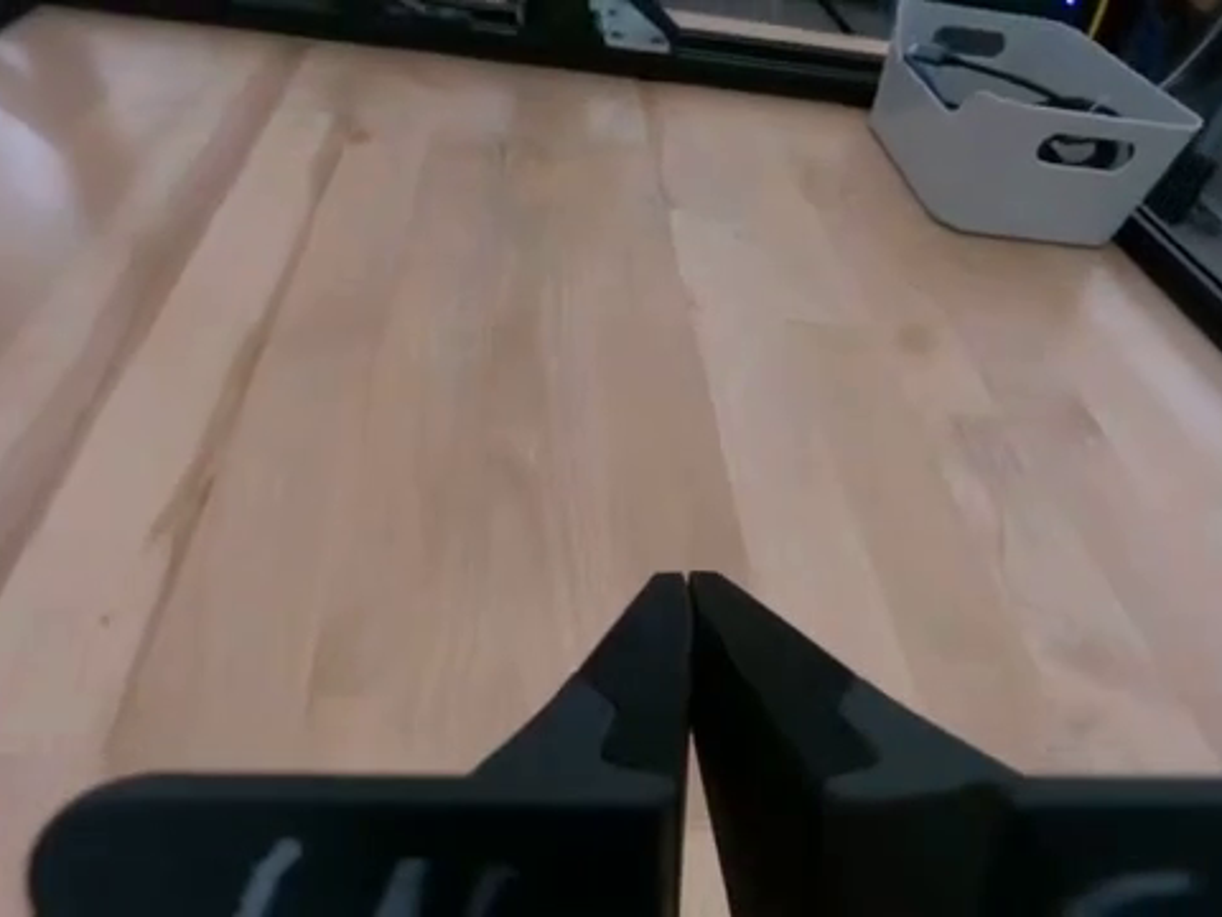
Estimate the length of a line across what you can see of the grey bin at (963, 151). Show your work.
Real size ≈ 18.8 cm
Edge pixels: (879, 93), (1168, 166)
Size in the image = √((1168 - 879)² + (166 - 93)²) = 298 px
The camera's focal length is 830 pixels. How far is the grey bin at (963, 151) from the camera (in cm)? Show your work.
Distance = focal length × real size / size in the image = 830 × 18.8 / 298 = 52.4 cm
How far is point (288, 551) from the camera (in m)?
0.263
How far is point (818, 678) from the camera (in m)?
0.074
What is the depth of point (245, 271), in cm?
36.8
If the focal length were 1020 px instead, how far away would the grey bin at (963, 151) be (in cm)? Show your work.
Distance = focal length × real size / size in the image = 1020 × 18.8 / 298 = 64.3 cm
